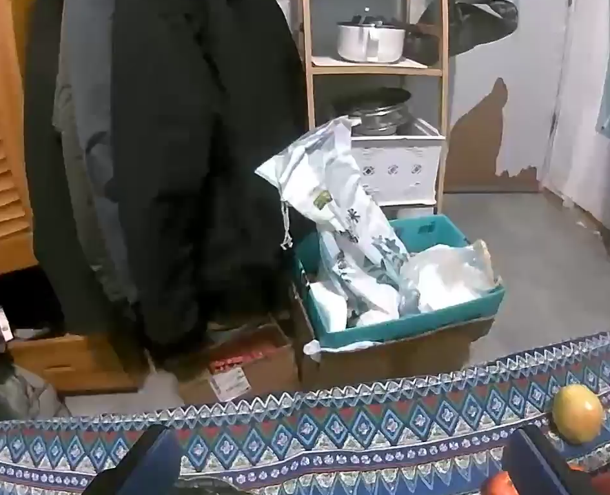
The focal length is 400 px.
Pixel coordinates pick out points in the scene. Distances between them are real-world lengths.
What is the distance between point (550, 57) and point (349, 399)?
1822 mm

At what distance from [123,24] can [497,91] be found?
5.193ft

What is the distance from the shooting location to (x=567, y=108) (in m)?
1.525

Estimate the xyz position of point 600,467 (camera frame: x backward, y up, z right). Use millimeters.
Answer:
(-345, -270, 382)

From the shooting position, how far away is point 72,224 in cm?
57.7

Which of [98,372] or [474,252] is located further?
[98,372]

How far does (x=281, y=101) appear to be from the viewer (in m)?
0.685

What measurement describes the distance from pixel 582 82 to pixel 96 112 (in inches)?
74.42

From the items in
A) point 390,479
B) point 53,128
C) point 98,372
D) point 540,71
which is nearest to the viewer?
point 390,479

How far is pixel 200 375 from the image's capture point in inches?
32.86

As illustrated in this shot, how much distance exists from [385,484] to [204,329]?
670 millimetres

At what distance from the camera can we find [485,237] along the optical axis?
145.9 cm

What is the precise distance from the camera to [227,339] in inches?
35.73

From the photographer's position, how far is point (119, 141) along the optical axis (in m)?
0.514

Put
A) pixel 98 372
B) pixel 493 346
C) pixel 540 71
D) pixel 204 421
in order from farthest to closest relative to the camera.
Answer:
1. pixel 540 71
2. pixel 493 346
3. pixel 98 372
4. pixel 204 421

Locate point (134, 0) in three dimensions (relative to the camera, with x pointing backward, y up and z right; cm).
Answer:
(-46.0, 37.0, -25.3)

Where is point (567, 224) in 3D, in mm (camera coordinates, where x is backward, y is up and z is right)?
(-1553, 154, 1207)

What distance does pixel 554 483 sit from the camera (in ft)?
0.220

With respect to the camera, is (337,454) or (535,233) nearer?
(337,454)

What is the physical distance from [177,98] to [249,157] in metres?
0.154

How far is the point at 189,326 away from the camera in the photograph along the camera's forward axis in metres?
0.671

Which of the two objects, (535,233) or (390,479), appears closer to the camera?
(390,479)

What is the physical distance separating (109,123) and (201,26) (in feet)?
0.667
